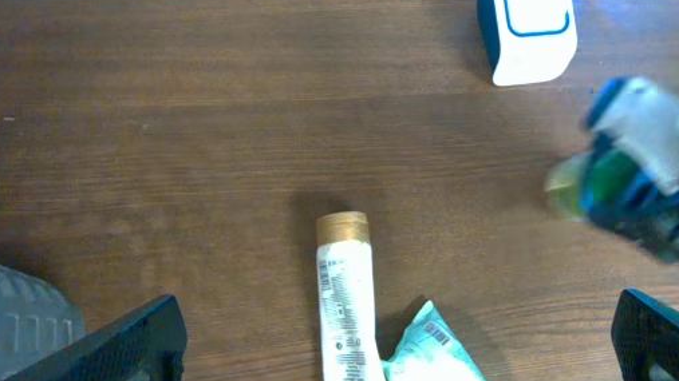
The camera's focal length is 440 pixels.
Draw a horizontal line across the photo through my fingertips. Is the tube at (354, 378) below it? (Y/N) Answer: Y.
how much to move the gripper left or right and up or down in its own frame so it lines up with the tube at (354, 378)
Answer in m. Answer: Left 0.039 m and down 0.236 m.
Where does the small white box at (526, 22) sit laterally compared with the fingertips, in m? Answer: Right 0.130 m.
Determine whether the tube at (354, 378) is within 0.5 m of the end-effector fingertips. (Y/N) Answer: Y.
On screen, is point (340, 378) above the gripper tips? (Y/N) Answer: N.
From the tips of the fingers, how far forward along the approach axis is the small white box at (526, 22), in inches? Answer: 16.0 in.
